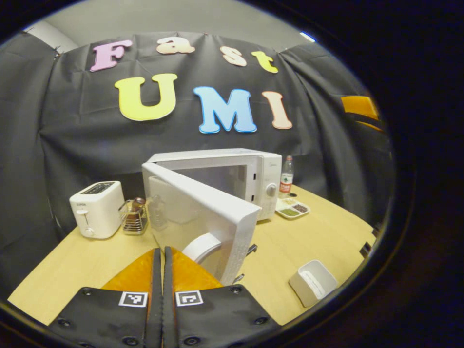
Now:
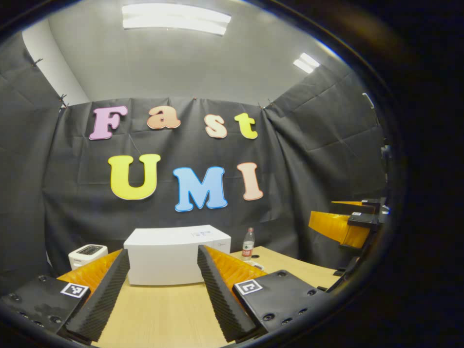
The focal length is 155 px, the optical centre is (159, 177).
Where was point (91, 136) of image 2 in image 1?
[93, 68]
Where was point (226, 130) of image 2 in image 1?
[245, 61]
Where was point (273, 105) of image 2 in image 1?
[289, 51]
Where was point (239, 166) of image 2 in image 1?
[264, 93]
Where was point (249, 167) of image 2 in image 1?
[274, 96]
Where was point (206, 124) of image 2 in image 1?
[223, 52]
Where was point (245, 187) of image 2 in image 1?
[274, 115]
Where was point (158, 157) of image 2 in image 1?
[174, 75]
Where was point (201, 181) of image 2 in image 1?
[226, 101]
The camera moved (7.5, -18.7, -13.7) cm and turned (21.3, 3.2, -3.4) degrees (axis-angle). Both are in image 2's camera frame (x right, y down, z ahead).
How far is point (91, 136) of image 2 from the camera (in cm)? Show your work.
In image 1: (93, 68)
Lens distortion: too large to triangulate
Depth by eye ≈ 108.1 cm
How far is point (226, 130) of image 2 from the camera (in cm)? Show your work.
In image 1: (245, 61)
Lens distortion: too large to triangulate
Depth by eye ≈ 113.1 cm
